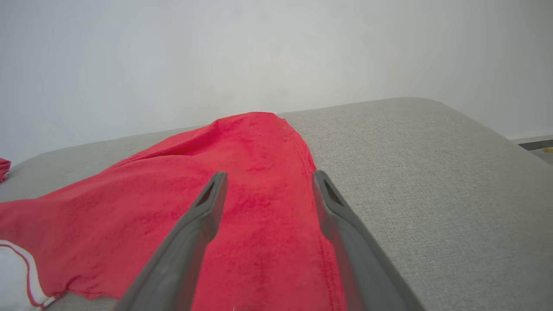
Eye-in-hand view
Input: what is distance of the spot at pixel column 488, row 122 to the camera
Report lengths in cm. Answer in a sentence.
Output: The image puts the spot at pixel column 488, row 122 at a depth of 68.5 cm.
Input: what is distance of the spot at pixel column 426, row 87 to the camera
Report lengths in cm. Answer in a sentence.
Output: The image puts the spot at pixel column 426, row 87 at a depth of 61.9 cm.
Input: what is distance of the spot at pixel column 468, row 79 to the camera
Report lengths in cm. Answer in a sentence.
Output: The image puts the spot at pixel column 468, row 79 at a depth of 60.8 cm.
